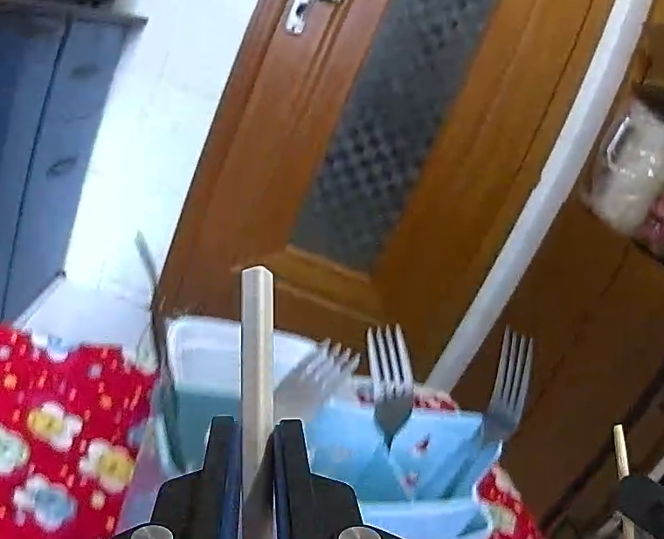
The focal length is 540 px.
- From the camera, how far is point (x=43, y=328)? No need to be exact.
- 1.2 m.
- I'm trying to tell which is farther from the camera, point (x=326, y=339) or point (x=536, y=390).
- Point (x=326, y=339).
- How far does the camera sit from point (x=592, y=279)? No need to be exact.
- 1.1 m.
- Given point (x=662, y=56) and point (x=353, y=238), return the one farther from the camera.
- Point (x=353, y=238).
